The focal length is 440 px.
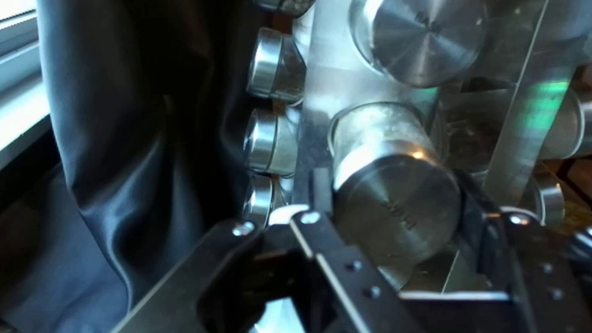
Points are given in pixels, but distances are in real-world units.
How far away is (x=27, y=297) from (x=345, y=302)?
1.034 ft

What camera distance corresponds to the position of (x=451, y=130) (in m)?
0.258

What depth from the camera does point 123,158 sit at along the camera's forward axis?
349mm

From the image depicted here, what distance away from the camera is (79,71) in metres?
0.299

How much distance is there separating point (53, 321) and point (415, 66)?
288mm

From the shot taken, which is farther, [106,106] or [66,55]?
[106,106]

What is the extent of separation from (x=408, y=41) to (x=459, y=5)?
23 mm

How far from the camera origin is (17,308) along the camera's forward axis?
315 mm

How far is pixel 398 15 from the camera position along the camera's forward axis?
6.79 inches

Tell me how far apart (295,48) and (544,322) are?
0.693 feet

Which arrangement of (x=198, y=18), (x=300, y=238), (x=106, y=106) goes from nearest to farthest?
(x=300, y=238)
(x=106, y=106)
(x=198, y=18)

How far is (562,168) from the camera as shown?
2.295 m

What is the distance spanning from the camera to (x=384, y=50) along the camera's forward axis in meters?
0.177

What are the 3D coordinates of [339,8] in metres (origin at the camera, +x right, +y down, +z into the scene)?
(0.022, -0.079, 0.216)

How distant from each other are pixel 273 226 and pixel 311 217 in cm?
1.3

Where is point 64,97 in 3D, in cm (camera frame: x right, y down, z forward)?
(-16.0, -4.8, 30.7)

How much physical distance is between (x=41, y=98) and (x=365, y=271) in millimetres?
456

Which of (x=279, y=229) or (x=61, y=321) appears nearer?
(x=279, y=229)

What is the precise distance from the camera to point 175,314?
0.294ft

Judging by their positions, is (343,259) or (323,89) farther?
(323,89)

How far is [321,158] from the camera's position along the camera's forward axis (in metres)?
0.251

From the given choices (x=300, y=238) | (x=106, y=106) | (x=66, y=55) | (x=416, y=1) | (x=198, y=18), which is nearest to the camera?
(x=300, y=238)

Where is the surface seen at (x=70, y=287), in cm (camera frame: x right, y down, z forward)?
(-16.2, 8.7, 32.6)
